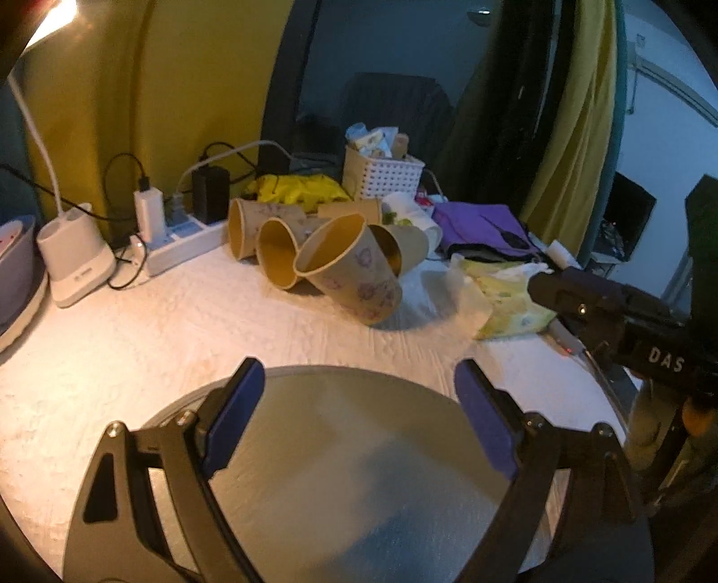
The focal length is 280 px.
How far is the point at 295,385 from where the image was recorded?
0.641 feet

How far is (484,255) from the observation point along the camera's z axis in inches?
15.27

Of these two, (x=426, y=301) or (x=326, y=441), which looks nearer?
(x=326, y=441)

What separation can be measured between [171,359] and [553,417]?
0.345 metres

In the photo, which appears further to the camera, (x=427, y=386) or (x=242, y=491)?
(x=427, y=386)

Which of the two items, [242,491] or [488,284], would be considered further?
[488,284]

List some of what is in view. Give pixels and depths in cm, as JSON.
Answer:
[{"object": "white worktop", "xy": [134, 340], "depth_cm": 18.4}, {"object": "power strip", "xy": [179, 242], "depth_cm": 26.8}, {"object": "patterned paper cup", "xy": [350, 273], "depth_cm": 20.7}, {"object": "round grey mat", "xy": [359, 470], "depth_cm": 15.2}]

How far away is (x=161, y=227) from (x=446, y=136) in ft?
2.813

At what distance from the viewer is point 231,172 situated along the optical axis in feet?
1.110

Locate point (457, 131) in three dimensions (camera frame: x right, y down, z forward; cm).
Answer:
(34.5, -55.6, 78.5)

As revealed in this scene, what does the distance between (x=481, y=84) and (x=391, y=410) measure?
3.394 ft

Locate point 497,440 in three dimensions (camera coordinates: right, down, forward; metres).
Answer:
(0.046, 0.048, 0.072)

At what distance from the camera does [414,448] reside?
0.170 meters

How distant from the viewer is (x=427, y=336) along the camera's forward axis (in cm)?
27.1

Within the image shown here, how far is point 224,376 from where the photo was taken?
18.8cm

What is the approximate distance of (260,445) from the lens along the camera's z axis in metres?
0.152

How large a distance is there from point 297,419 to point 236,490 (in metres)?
0.068

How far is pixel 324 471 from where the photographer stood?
147 mm
